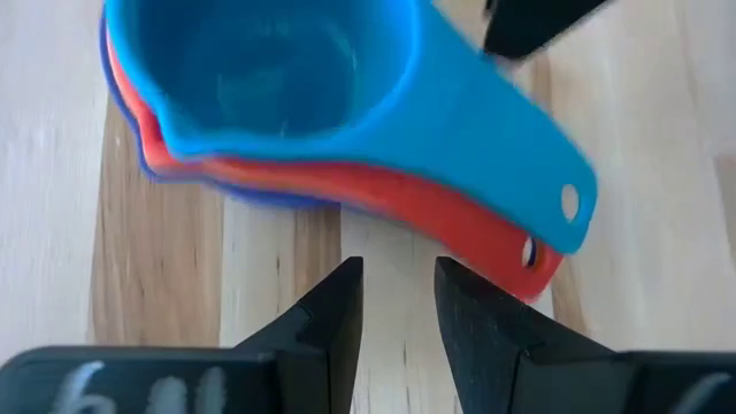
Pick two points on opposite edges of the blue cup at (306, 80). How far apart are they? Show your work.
Actual span ≈ 11.5 cm
Endpoints: (110, 32), (574, 146)
Span in the image = √((574 - 110)² + (146 - 32)²) = 478 px
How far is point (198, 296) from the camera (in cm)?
13.3
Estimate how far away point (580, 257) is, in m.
0.160
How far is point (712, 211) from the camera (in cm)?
17.4
